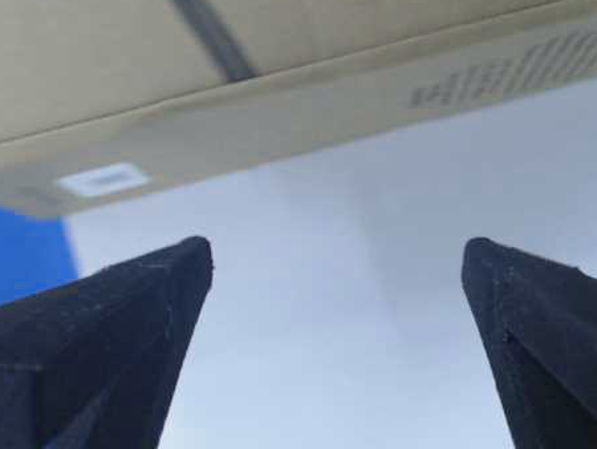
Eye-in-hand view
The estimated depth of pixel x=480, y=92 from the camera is 28.1 cm.
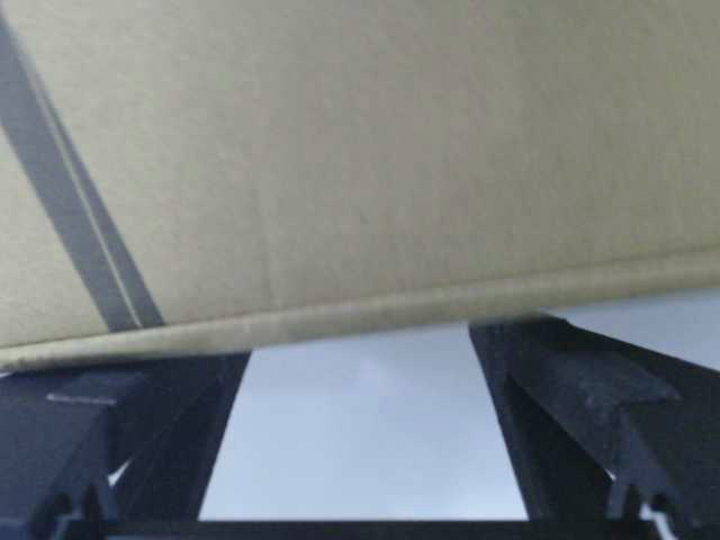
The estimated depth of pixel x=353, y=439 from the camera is 22.9 cm.
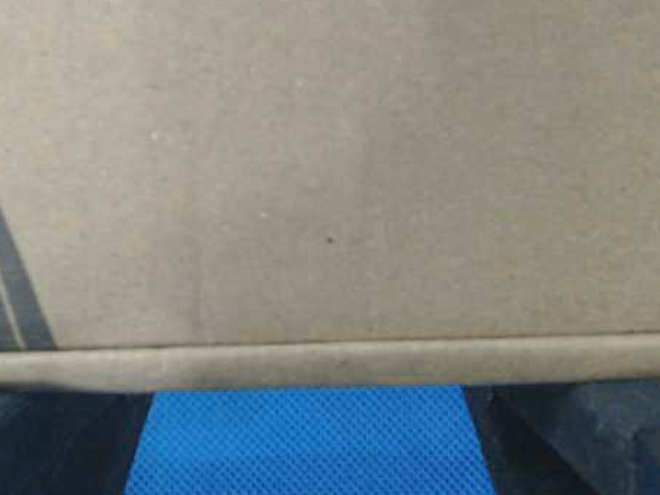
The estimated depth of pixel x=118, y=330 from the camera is 8.2 cm.
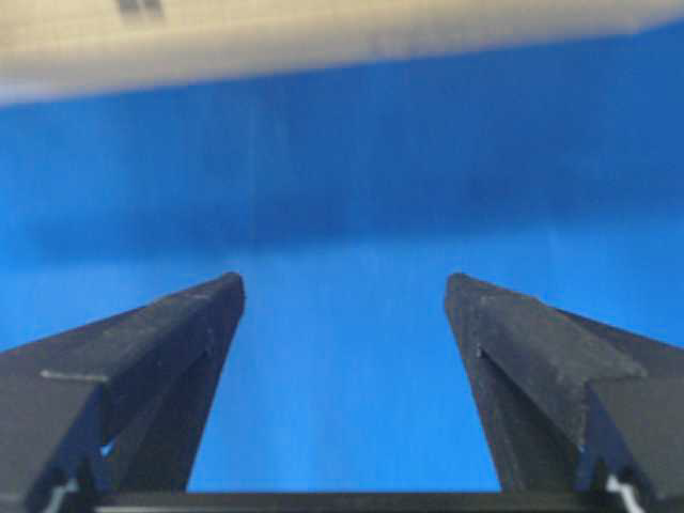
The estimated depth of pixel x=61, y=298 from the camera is 22.1 cm.
